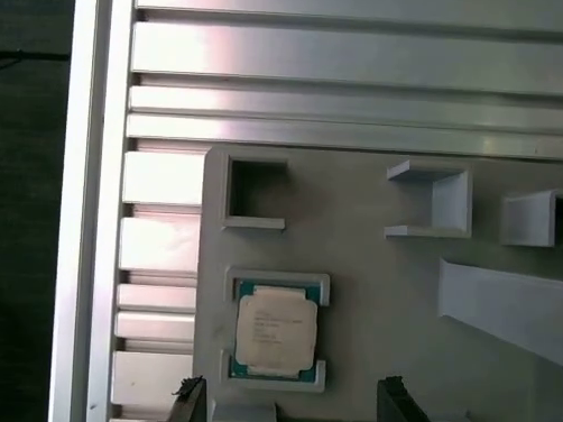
Locate the cpu with one point. Answer: (276, 330)
Does the spot at (399, 42) lie beyond 100 millimetres of the camera? (yes/no) Answer: Yes.
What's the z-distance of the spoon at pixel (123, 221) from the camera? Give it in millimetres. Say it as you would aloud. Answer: No spoon in this image.
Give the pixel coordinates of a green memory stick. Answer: Not in the image.
